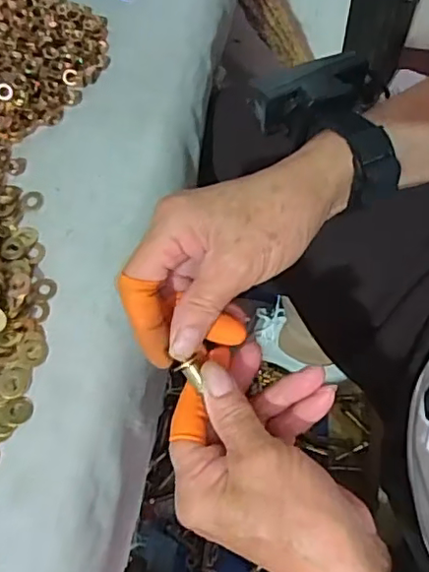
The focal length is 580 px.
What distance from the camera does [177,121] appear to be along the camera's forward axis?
0.46 m

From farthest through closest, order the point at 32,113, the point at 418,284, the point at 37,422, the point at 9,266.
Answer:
the point at 418,284 → the point at 32,113 → the point at 9,266 → the point at 37,422

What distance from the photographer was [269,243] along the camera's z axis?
290 mm

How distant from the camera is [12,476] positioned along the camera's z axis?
34.7cm

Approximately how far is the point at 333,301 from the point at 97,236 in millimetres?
236

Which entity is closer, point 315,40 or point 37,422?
point 37,422

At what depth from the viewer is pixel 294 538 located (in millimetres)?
262

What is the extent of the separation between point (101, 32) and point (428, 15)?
1401 millimetres

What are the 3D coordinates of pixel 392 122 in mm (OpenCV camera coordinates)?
(100, -92, 315)

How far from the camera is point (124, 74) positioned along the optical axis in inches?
18.08

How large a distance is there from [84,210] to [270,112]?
0.16 m

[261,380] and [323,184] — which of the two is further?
[261,380]

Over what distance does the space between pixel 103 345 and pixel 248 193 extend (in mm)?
147

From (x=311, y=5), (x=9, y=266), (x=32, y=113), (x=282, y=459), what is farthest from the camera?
(x=311, y=5)

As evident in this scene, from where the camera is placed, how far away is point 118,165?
43.2 centimetres

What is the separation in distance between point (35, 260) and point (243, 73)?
0.66 m

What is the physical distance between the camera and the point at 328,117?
317 mm

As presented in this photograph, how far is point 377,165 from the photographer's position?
1.007 feet

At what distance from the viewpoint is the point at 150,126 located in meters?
0.45

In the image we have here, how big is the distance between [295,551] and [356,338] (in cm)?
29.3

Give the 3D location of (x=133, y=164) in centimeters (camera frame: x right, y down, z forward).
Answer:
(-6.1, -9.1, 43.2)

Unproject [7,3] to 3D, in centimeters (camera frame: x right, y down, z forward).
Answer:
(-17.0, -23.2, 46.8)

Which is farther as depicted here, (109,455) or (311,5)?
(311,5)
